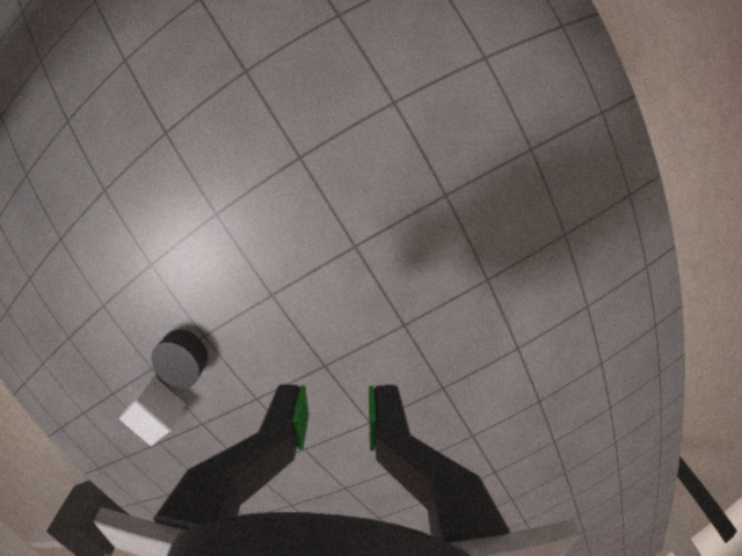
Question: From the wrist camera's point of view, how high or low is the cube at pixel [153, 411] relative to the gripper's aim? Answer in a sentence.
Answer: Shift 70 mm down to line up.

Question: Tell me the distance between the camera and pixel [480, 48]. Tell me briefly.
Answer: Close to 167 mm.

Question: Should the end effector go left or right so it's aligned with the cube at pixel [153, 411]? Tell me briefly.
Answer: Left, no doubt.

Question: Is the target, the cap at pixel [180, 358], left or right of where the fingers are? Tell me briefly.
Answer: Looks like left.

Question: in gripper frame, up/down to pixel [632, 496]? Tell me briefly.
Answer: Estimate: 277 mm down.

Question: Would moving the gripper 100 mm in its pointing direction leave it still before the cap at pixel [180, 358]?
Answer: No.

